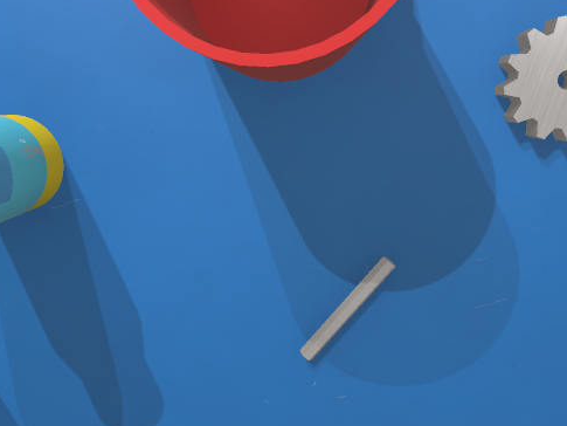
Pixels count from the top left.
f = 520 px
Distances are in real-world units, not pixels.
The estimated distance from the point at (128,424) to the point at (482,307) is 0.17 metres.
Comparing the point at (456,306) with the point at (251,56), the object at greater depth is the point at (456,306).
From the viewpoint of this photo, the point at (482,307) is 0.23 metres away.
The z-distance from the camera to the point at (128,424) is 0.25 metres.
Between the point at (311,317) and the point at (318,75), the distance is 0.11 metres.
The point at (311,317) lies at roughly 0.23 metres from the camera.
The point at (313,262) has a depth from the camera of 0.23 metres.
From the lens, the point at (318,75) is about 0.21 metres away.
